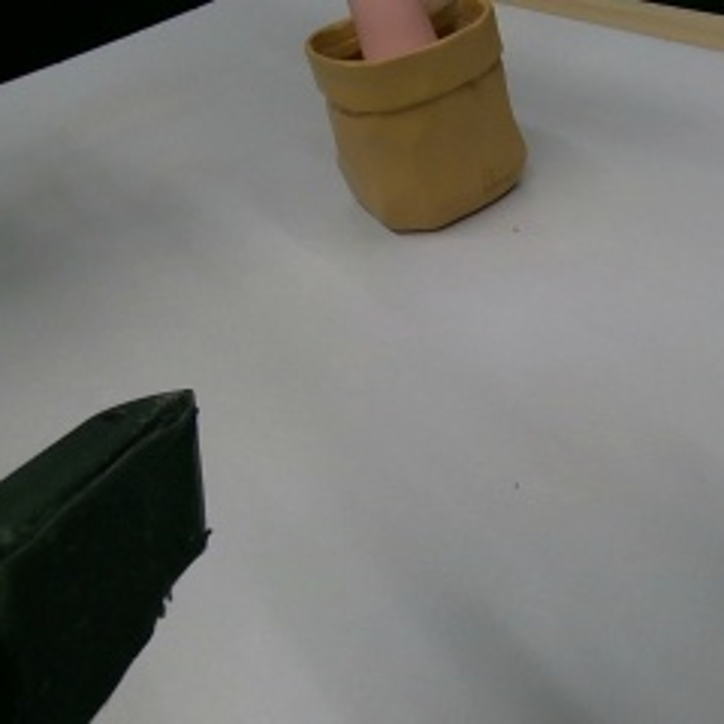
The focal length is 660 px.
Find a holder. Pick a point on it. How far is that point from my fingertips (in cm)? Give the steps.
Where the fingertips would meet: at (506, 400), depth ≈ 11.2 cm
Holder: at (426, 128), depth ≈ 25.8 cm
Ahead = object depth − fingertip depth = 25.8 − 11.2 = 14.6 cm
Right of the fingertips ≈ -2.0 cm
Down from the fingertips ≈ -9.8 cm
Total distance = √(ahead² + right² + down²) = √(14.6² + (-2.0)² + (-9.8)²) = 17.7 cm
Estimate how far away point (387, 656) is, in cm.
16.7
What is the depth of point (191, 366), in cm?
25.4
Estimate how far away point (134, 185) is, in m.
0.368
